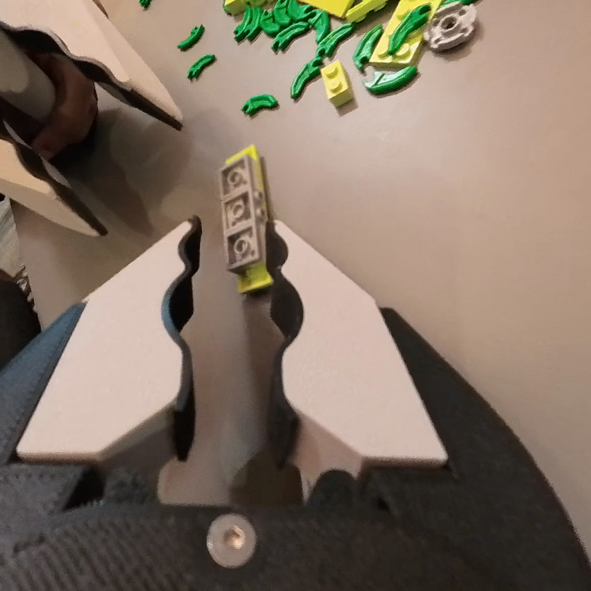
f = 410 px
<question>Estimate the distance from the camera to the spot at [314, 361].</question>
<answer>0.082 m</answer>
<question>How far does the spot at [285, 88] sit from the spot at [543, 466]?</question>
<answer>0.163 m</answer>
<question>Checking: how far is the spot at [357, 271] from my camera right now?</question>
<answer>0.144 m</answer>
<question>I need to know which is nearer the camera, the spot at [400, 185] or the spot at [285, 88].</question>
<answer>the spot at [400, 185]</answer>
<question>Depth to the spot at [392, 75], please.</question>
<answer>0.150 m</answer>
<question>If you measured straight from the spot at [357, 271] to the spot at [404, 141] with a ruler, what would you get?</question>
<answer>0.049 m</answer>
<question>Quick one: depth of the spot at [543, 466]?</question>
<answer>0.112 m</answer>
